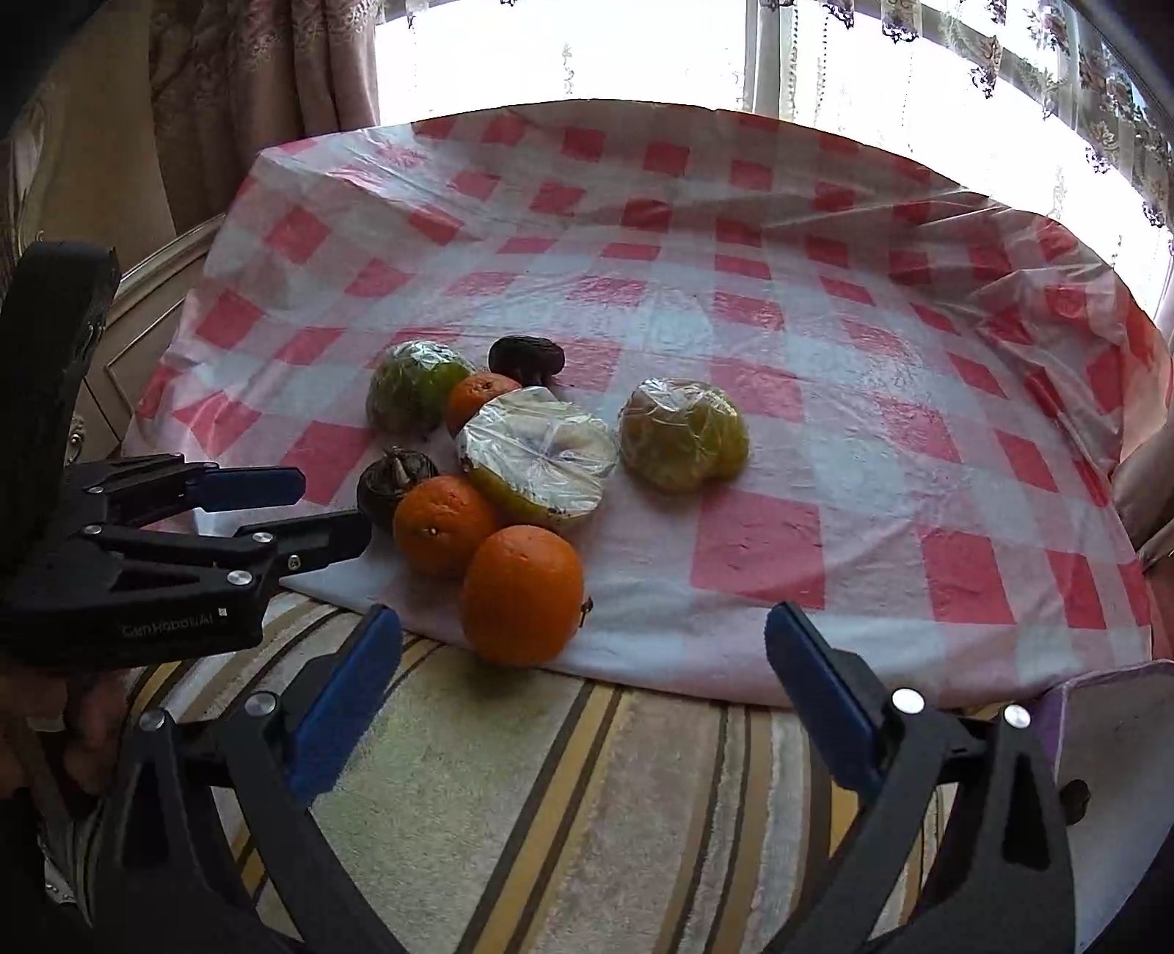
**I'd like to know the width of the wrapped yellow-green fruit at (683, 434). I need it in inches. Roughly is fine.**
That'd be about 2in.

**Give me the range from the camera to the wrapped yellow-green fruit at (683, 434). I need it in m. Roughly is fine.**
0.19m, roughly.

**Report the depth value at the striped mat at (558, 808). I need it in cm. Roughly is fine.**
About 10cm.

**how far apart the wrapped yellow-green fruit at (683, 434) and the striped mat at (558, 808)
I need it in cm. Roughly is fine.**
Best guess: 15cm.

